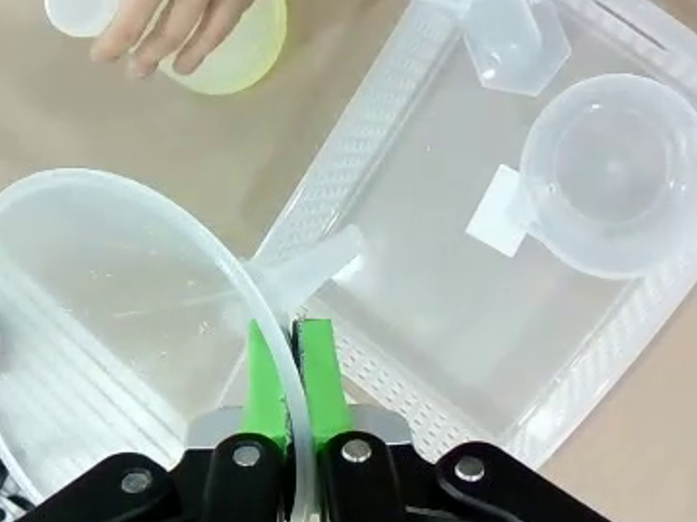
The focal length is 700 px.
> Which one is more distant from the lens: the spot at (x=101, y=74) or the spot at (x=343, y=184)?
I think the spot at (x=101, y=74).
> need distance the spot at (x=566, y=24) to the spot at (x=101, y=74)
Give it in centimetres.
About 35.8 centimetres.
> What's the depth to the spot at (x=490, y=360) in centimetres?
Estimated at 46.7 centimetres.
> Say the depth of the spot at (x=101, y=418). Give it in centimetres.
Its depth is about 17.7 centimetres.
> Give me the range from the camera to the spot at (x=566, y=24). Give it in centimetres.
The camera is 41.3 centimetres from the spot at (x=566, y=24).
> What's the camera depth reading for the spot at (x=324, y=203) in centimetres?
44.7 centimetres from the camera.
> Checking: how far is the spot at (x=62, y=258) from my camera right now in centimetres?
Roughly 16.2 centimetres from the viewpoint.
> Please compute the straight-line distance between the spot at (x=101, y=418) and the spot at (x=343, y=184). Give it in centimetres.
roughly 29.8 centimetres
